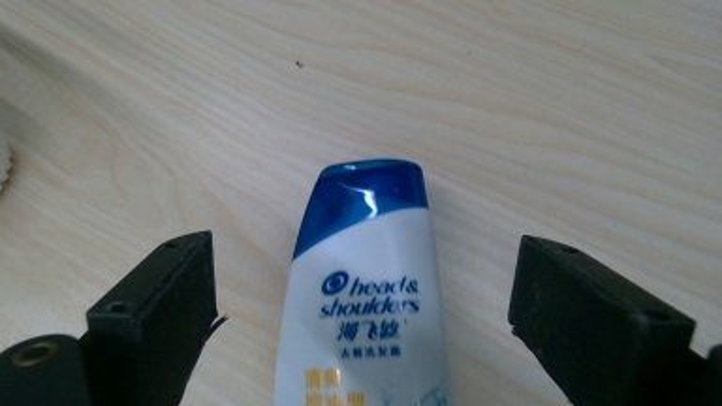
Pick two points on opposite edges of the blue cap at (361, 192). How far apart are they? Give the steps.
Physical size ≈ 4.6 cm
Endpoints: (305, 214), (419, 170)
Apparent size = √((419 − 305)² + (214 − 170)²) = 122 px
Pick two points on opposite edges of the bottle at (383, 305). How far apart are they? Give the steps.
Physical size ≈ 5.2 cm
Endpoints: (284, 305), (439, 305)
Apparent size = 439 − 284 = 155 px
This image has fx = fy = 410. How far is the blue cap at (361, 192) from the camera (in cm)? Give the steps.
Distance = focal length × physical size ÷ apparent size = 410 × 4.6 ÷ 122 = 15.5 cm
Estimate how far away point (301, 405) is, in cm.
12.9
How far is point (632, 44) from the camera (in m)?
0.202
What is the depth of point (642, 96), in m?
0.191
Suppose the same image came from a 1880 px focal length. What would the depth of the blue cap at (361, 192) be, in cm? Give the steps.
Distance = focal length × physical size ÷ apparent size = 1880 × 4.6 ÷ 122 = 70.9 cm
